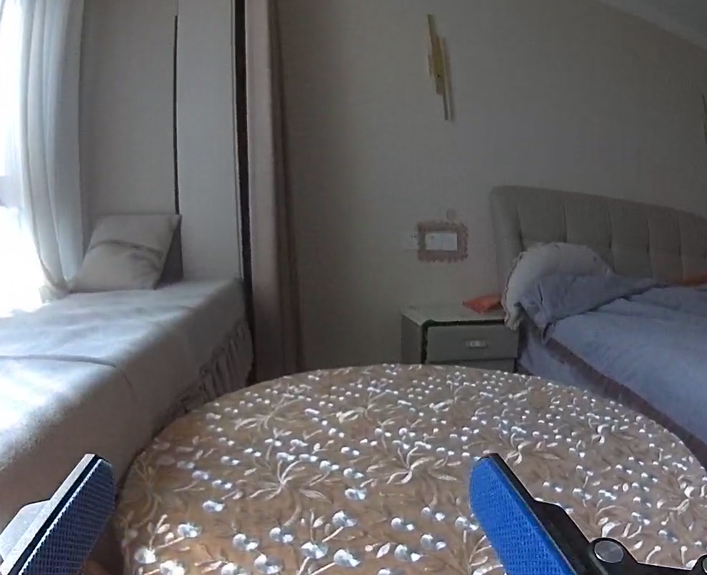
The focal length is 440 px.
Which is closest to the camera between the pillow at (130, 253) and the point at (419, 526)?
the point at (419, 526)
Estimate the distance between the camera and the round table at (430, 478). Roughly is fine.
455 mm
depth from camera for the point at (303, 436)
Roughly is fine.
563 mm
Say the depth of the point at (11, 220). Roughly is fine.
1145 mm
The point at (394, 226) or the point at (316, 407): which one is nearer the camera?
the point at (316, 407)
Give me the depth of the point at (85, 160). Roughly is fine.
1597 mm
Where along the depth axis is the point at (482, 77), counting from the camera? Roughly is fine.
2121 mm
